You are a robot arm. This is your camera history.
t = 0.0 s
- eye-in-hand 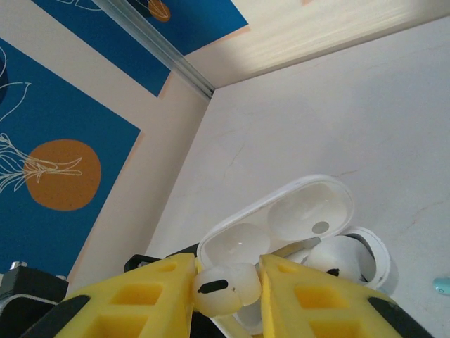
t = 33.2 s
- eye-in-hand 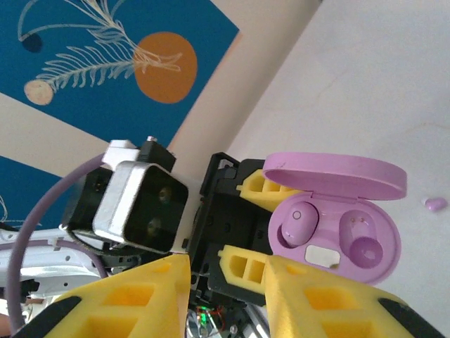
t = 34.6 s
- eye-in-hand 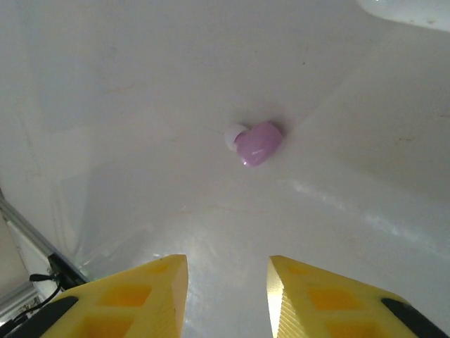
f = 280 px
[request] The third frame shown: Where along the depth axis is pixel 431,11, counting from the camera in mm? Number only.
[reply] 76
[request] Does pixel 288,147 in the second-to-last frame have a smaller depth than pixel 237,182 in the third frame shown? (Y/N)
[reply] N.
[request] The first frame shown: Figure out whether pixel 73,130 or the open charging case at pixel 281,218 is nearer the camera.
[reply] open charging case at pixel 281,218
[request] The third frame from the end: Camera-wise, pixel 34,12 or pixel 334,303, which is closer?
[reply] pixel 334,303
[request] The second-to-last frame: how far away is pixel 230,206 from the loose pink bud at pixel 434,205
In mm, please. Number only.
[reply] 328
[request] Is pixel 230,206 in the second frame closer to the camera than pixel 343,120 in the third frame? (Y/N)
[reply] N.
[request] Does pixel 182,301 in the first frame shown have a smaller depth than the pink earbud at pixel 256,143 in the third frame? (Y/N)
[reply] Y.
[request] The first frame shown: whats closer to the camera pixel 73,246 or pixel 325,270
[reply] pixel 325,270
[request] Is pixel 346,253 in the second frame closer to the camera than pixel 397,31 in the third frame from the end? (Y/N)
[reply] Y.
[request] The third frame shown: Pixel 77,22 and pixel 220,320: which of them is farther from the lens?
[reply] pixel 220,320
